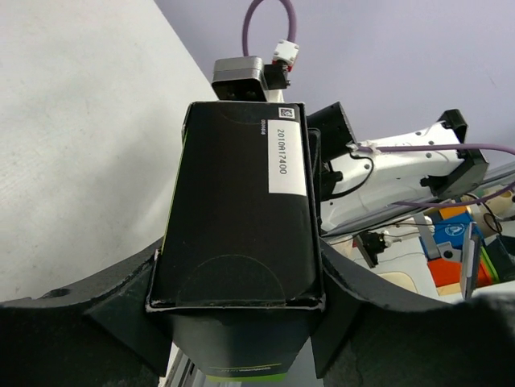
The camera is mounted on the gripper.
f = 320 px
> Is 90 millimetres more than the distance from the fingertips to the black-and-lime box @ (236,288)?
Yes.
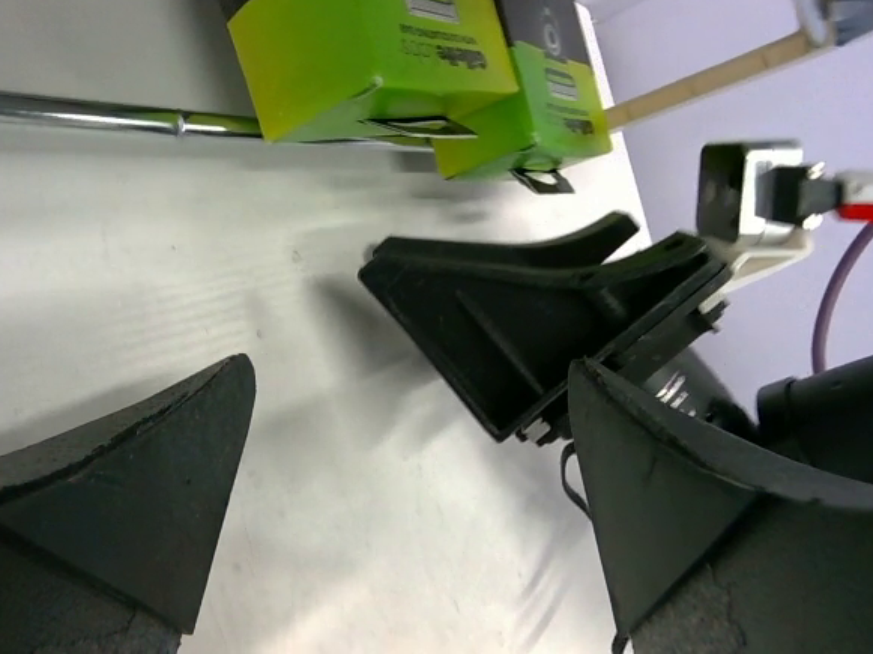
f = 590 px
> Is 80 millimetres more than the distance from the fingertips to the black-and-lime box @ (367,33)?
No.
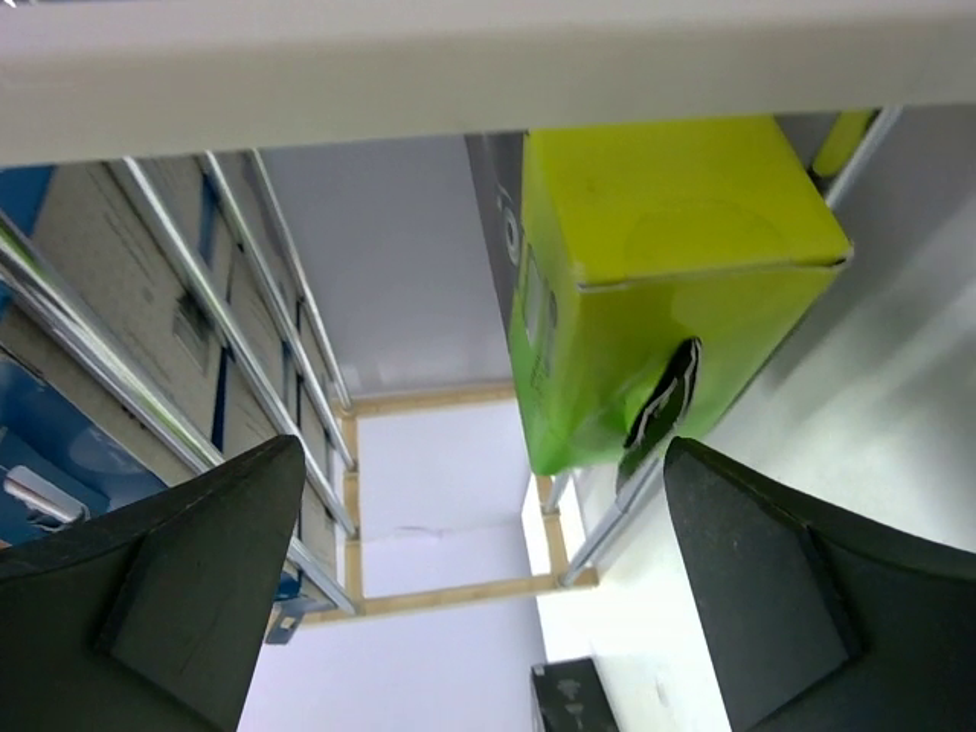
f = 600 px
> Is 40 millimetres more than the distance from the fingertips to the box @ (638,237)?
No.
